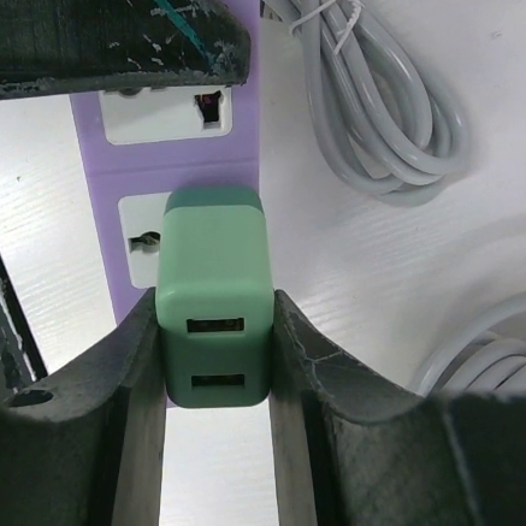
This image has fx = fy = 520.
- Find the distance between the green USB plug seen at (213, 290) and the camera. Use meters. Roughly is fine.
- Its depth is about 0.11 m.
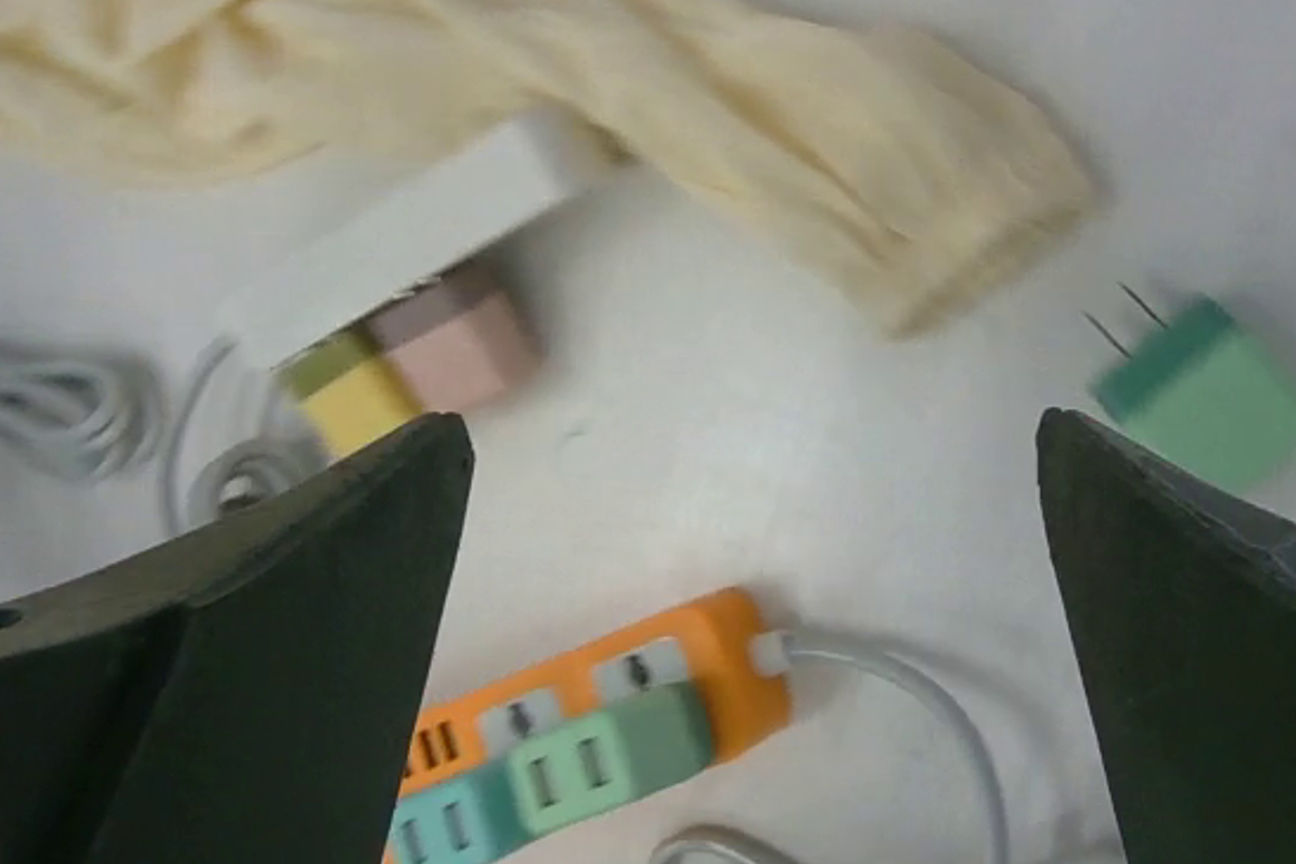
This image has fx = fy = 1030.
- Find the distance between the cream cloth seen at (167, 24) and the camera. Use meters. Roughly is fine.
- Its depth is about 0.42 m.
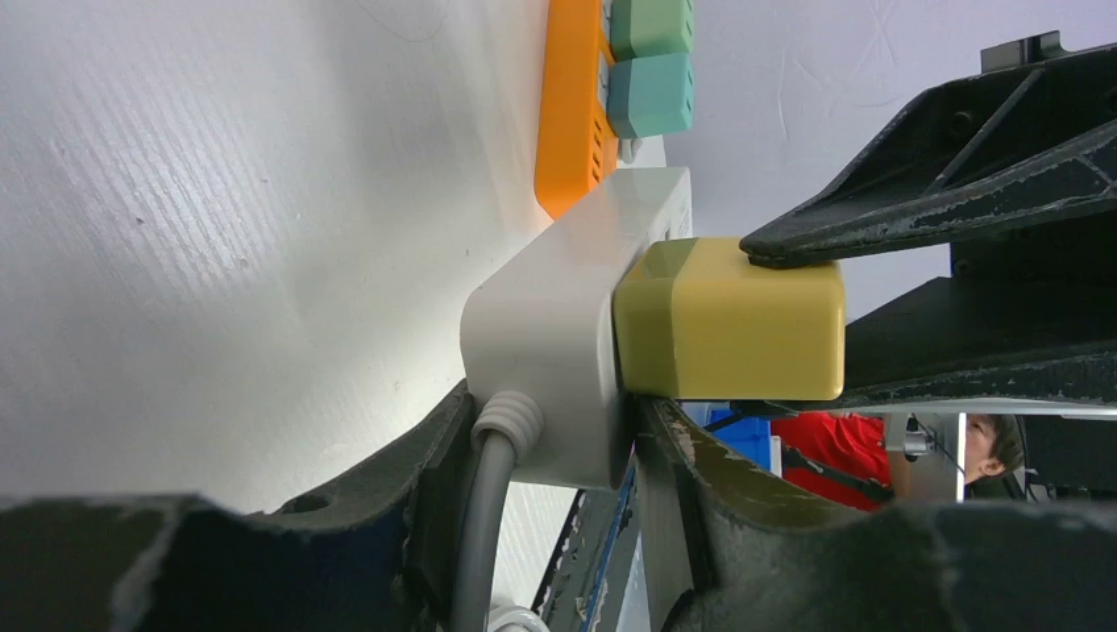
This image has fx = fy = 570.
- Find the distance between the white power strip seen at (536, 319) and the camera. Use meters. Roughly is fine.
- Its depth is about 0.11 m.
